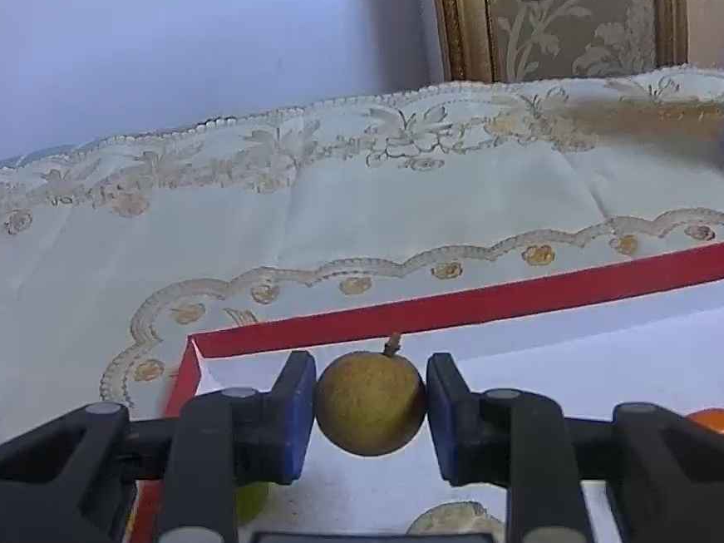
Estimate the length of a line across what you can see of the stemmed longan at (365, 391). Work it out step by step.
Actual size ≈ 2.6 cm
Endpoints: (350, 352), (390, 453)
Size in pixels = √((390 − 350)² + (453 − 352)²) = 109 px
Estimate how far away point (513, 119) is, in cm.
53.3
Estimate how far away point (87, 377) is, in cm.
30.6
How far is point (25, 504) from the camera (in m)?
0.06
